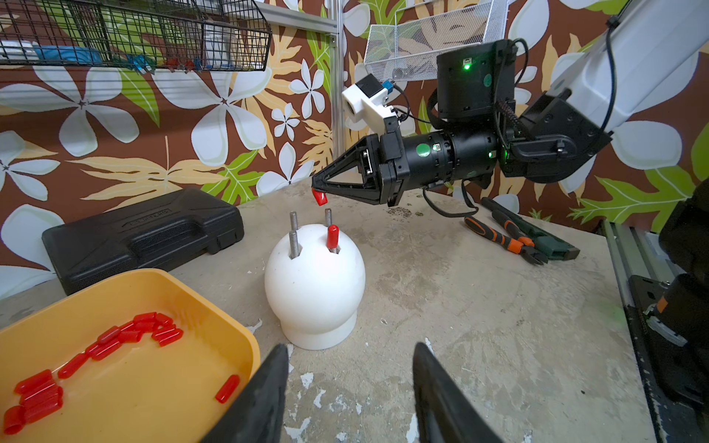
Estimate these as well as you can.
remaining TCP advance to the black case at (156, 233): 27.4 cm.
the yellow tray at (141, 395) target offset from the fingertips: 20.5 cm to the left, 16.6 cm down, 8.0 cm forward.
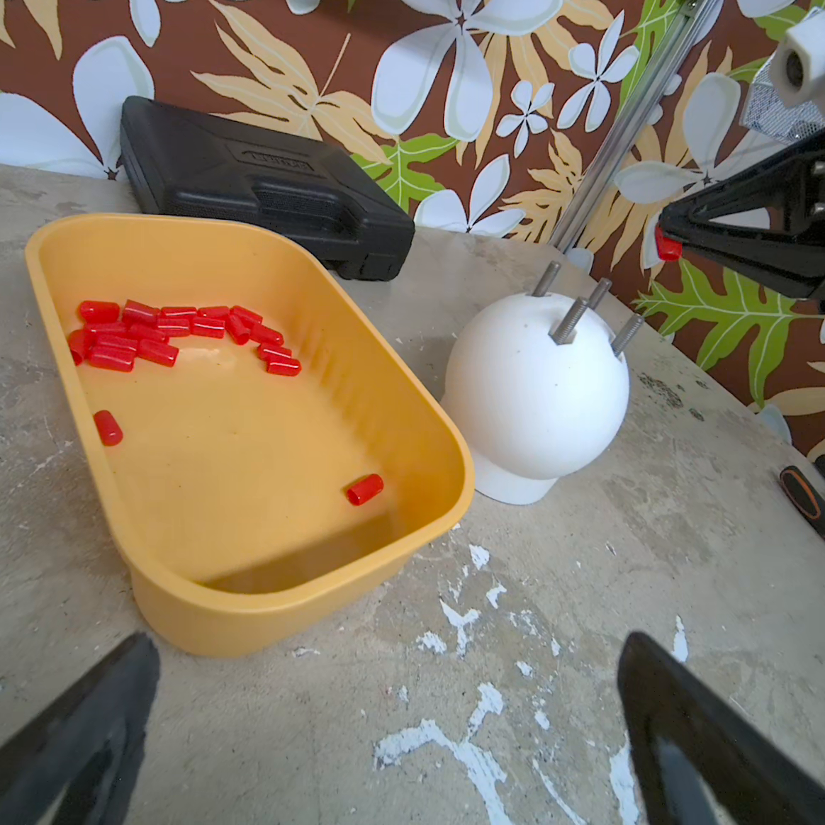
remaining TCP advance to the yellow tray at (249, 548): 11.3 cm.
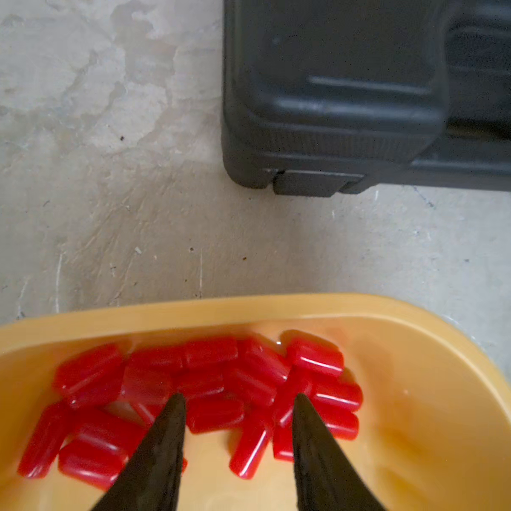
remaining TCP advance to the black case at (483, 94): 8.0 cm.
